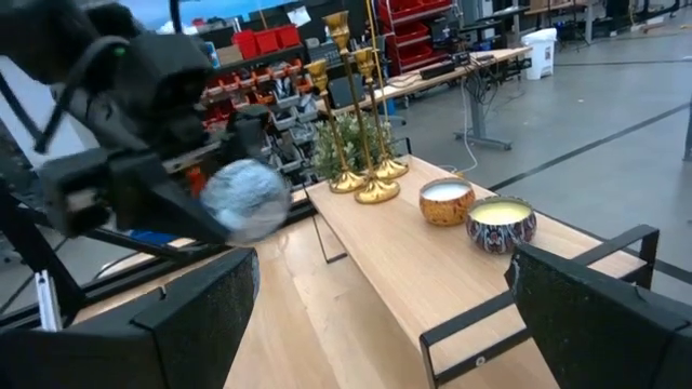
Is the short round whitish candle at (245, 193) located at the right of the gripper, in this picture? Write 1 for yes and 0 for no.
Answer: 0
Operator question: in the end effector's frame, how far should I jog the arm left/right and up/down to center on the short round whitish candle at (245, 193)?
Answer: Shift 7.7 centimeters to the left and 2.2 centimeters down.
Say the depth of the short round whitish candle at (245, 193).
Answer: It's 22.7 centimeters away.
